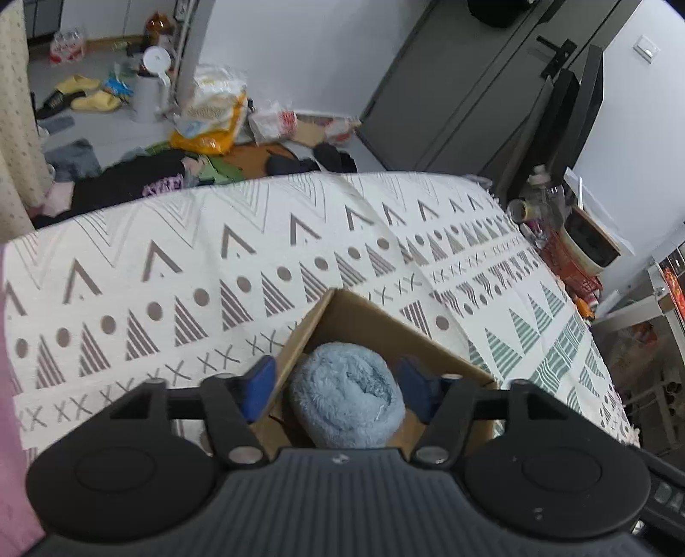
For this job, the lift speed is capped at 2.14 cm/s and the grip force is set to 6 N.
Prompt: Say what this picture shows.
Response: A robot gripper reaches towards a fuzzy blue-grey item in a cardboard box, in a cluttered room.

Prompt: distance from camera to the spot at pixel <136, 111>, in cm?
Response: 92.7 cm or so.

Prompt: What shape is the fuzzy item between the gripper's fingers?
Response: It is rounded, like a thick bun or roll.

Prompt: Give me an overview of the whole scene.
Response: A black gripper with blue-tipped fingers is over an open cardboard box holding a fuzzy blue-grey item, on a white surface printed with triangles, dots and zigzags. Behind it, clothes, shoes and bags are scattered on the floor near a grey door. More household items are crowded together on the right.

Prompt: Need to know if the single blue-grey soft toy at <346, 399> is further from the camera than the spot at pixel <410, 211>. Reply YES or NO.
Response: NO

Prompt: What's the 3D distance the patterned cloth at <171, 266> to the spot at pixel <195, 102>, in cm?
Response: ~88.0 cm

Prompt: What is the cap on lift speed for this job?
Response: 2.14 cm/s

